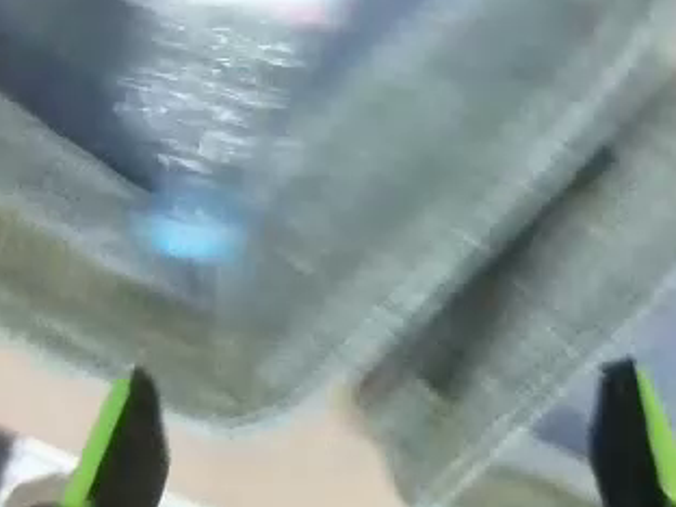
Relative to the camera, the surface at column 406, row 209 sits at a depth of 272 mm.
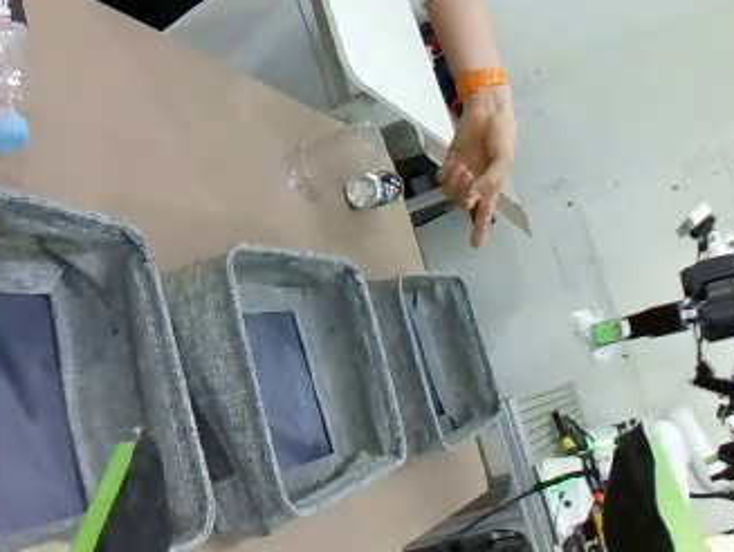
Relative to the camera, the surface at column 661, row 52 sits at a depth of 3676 mm.
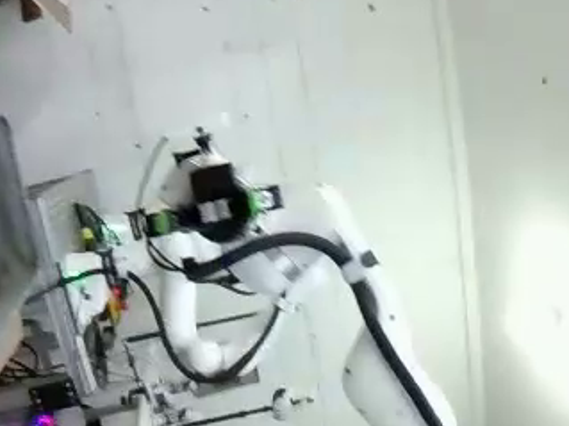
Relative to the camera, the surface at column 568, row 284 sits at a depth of 2764 mm.
